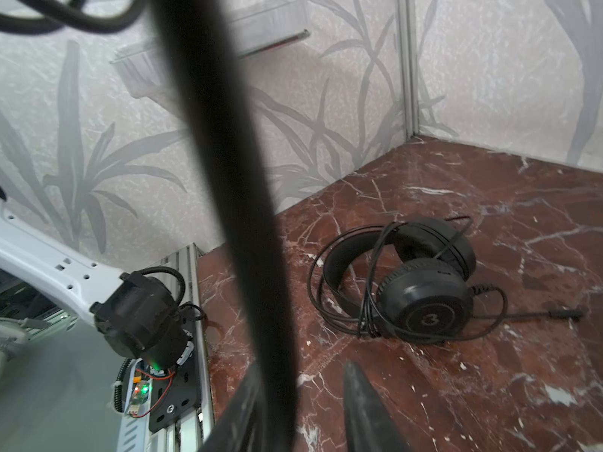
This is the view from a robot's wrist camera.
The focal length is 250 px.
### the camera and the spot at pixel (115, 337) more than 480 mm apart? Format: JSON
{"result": false}

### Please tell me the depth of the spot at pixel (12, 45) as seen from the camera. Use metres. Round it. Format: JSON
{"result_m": 0.43}

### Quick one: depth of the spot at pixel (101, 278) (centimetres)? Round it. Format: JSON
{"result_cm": 33}

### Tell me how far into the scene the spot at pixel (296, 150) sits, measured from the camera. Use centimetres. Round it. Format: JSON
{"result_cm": 71}

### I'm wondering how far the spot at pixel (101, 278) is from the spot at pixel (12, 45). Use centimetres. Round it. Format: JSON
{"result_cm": 43}

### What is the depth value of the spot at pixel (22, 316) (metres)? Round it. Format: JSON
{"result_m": 0.57}

